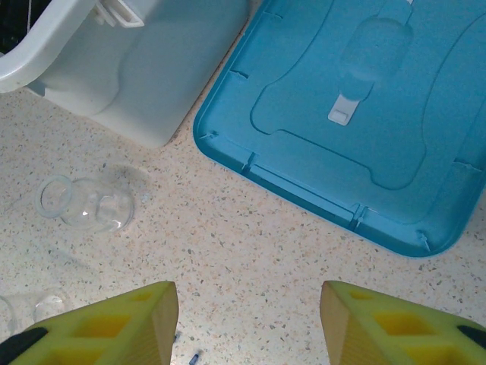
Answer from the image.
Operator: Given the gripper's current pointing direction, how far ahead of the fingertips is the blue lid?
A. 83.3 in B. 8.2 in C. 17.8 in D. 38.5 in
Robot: B.
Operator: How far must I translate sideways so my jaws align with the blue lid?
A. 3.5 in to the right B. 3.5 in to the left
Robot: A.
